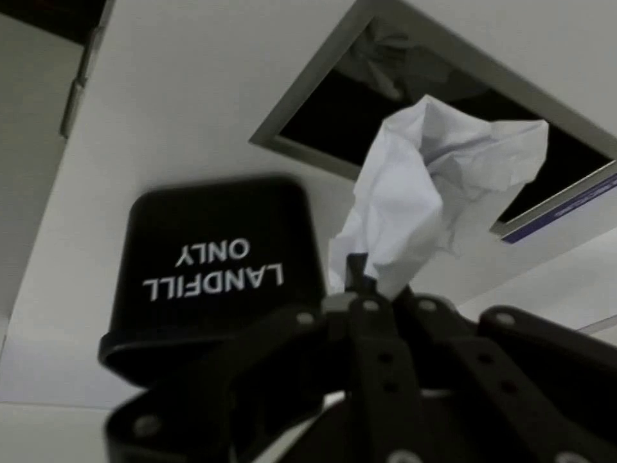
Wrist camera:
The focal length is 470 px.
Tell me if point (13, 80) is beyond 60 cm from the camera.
Yes
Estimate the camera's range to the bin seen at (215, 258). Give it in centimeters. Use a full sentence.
The bin seen at (215, 258) is at a depth of 38.3 cm.
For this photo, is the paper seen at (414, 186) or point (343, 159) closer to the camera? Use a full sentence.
The paper seen at (414, 186) and point (343, 159) differ in depth, and the closer of them is the paper seen at (414, 186).
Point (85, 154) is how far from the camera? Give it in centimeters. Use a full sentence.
From the viewpoint of this photo, point (85, 154) is 40.0 cm away.
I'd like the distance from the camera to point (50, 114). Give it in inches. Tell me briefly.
The z-distance from the camera to point (50, 114) is 39.2 in.
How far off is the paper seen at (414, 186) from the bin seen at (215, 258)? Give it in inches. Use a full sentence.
The real-world distance between the bin seen at (215, 258) and the paper seen at (414, 186) is approximately 10.7 in.
